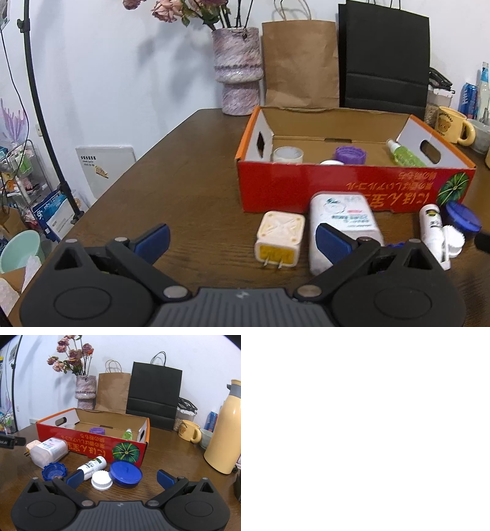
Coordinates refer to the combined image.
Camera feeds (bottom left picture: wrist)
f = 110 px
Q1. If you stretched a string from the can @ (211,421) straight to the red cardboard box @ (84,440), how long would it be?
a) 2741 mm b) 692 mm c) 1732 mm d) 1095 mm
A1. b) 692 mm

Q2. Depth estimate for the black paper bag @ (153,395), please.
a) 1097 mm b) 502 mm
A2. b) 502 mm

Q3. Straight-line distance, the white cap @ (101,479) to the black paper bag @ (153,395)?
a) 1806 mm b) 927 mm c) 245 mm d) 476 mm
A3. d) 476 mm

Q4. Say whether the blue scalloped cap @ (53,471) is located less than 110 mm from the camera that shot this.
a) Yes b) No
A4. b) No

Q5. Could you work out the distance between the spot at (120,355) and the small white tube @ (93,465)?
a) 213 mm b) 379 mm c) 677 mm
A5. c) 677 mm

